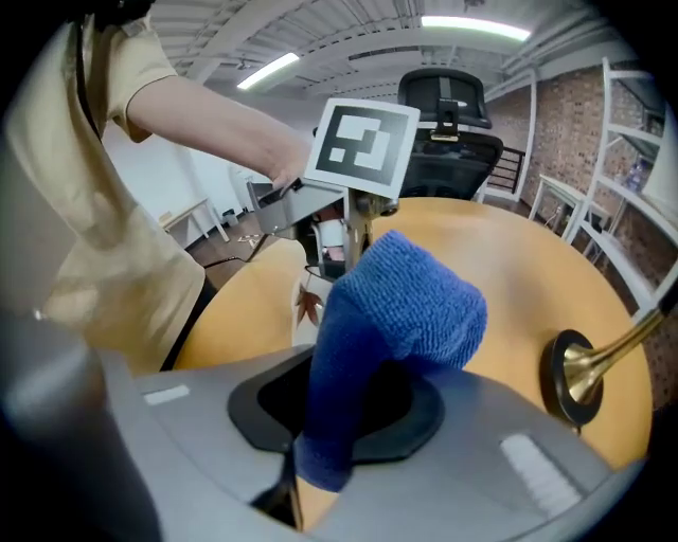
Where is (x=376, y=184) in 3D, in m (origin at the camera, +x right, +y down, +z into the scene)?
(0.022, -0.050, 0.090)

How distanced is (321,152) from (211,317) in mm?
317

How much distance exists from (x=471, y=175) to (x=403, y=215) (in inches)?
17.91

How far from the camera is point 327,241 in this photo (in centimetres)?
12.8

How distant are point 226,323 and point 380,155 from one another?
0.306 meters

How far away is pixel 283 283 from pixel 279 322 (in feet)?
0.270

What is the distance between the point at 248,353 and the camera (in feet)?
0.613

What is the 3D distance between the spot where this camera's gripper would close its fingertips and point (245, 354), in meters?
0.162

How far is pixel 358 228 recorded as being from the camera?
13.2 centimetres

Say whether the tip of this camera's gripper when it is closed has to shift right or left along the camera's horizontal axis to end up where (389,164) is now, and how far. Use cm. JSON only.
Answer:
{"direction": "right", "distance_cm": 3.7}

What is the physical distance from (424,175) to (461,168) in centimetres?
15.8

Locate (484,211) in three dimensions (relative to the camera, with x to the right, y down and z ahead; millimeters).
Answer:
(451, -172, 384)

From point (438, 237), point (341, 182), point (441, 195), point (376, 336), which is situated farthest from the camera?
point (441, 195)

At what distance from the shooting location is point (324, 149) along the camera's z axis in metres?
0.092

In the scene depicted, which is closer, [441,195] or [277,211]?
[277,211]

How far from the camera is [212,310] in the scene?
252 mm

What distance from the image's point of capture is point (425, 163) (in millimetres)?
532

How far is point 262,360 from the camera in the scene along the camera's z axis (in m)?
0.071

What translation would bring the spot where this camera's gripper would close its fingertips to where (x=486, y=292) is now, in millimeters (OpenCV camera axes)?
(234, -12, 88)

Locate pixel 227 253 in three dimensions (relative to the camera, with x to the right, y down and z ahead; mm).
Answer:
(-1526, -174, 1903)

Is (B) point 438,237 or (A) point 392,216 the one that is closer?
(B) point 438,237

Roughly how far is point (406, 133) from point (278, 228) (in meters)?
0.121

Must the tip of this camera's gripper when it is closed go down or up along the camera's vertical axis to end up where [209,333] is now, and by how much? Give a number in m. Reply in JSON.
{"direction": "down", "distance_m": 0.062}

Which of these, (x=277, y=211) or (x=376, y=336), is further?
(x=277, y=211)

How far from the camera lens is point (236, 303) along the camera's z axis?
258 mm

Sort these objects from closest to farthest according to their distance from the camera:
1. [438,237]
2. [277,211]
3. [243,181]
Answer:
[277,211]
[438,237]
[243,181]

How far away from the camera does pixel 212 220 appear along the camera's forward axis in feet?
7.778
